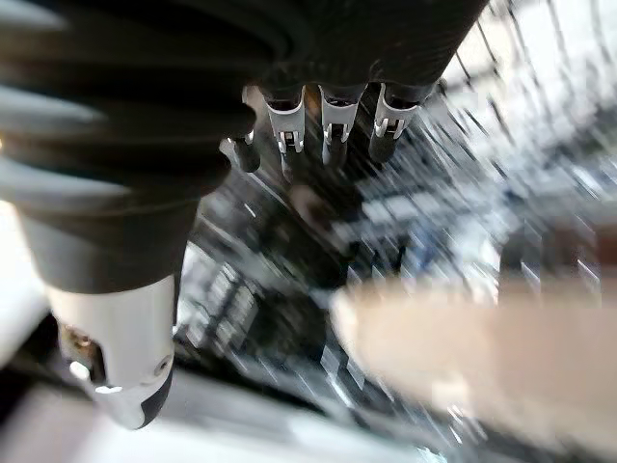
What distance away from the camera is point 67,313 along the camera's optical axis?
0.230 feet

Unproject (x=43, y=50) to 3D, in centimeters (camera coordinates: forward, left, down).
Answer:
(3.8, 3.2, -2.5)

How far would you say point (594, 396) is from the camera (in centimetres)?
14.9

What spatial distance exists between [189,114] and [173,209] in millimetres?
20

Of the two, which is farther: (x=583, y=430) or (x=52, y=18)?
(x=583, y=430)

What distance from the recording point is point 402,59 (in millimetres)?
70

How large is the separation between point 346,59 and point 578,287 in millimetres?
181

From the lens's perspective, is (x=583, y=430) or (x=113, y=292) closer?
(x=113, y=292)

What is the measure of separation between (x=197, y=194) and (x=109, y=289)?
3.0cm

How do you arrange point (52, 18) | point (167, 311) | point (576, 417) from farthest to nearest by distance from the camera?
1. point (576, 417)
2. point (167, 311)
3. point (52, 18)

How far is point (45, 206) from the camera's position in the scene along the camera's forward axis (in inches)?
2.03

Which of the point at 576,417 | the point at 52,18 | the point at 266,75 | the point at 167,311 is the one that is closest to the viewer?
the point at 52,18

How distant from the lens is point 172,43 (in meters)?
0.043

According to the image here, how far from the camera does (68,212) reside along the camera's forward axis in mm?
53

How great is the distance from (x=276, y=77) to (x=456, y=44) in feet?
0.139

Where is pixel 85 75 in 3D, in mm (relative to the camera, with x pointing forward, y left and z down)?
(42, 29, -24)

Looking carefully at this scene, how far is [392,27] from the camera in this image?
0.198ft

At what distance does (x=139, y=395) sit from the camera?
9.8 centimetres

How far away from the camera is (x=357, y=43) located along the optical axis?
0.063 m

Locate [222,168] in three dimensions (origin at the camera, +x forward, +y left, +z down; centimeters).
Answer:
(6.5, 1.5, -1.7)

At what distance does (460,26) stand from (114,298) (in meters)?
0.095

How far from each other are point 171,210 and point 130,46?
30 millimetres
